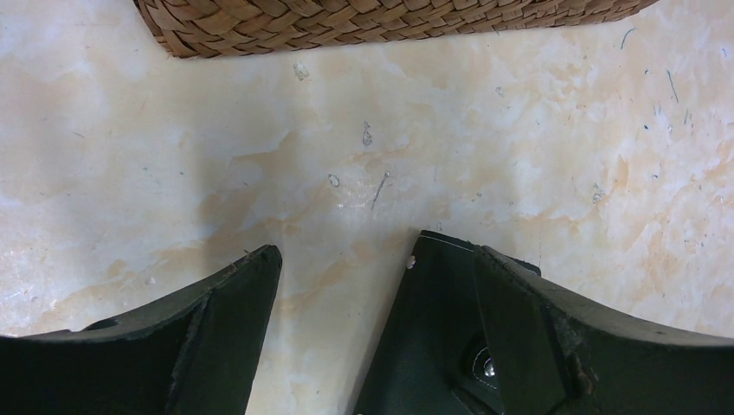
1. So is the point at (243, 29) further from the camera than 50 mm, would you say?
Yes
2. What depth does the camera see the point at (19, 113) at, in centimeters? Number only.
11.3
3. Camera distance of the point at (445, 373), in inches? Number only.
6.5
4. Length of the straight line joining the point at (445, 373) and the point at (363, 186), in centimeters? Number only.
9.0
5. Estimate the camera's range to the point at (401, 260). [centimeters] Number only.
16.9
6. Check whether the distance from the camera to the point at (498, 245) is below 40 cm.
Yes
